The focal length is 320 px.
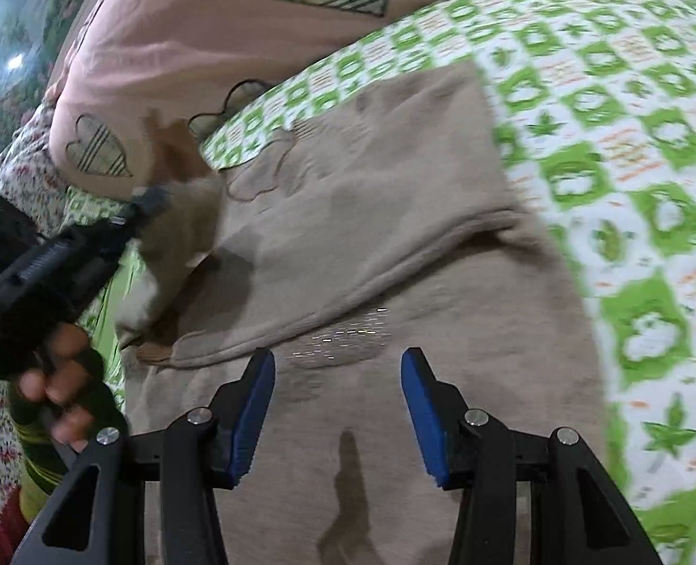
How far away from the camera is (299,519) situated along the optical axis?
15.0 cm

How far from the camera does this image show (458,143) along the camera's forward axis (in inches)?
7.89

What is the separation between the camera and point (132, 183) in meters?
0.617

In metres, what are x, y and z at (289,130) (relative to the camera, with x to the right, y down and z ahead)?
(-0.066, -0.172, 0.335)

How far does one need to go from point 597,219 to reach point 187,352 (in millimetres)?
339

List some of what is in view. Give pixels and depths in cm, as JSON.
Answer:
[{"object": "sweater", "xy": [366, 220], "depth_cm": 23.0}]

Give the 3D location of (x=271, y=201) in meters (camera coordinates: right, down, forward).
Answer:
(-0.076, -0.081, 0.313)

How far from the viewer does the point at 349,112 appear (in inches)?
11.40

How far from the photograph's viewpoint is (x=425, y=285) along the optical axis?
0.180m

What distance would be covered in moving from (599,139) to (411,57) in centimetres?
23.2

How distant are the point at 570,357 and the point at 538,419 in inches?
1.13

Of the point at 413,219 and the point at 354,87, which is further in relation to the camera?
the point at 354,87

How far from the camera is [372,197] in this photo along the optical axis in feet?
0.774

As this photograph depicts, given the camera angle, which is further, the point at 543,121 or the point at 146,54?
the point at 146,54

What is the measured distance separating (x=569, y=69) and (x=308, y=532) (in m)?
0.366

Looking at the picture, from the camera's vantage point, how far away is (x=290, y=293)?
0.241 metres

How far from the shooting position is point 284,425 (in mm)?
193

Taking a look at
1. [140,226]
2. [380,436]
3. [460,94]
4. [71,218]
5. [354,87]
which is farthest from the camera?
[71,218]
